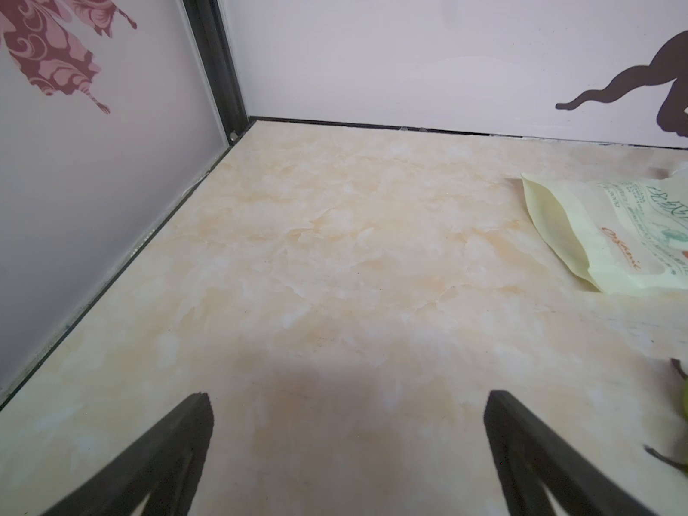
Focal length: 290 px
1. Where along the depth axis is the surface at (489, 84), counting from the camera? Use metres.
0.369 m
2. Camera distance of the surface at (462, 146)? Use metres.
0.353 m
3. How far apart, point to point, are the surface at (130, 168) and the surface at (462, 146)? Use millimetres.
382 mm
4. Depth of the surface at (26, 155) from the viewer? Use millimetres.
224 mm
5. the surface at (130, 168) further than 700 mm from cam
No
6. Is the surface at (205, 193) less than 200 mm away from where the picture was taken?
No
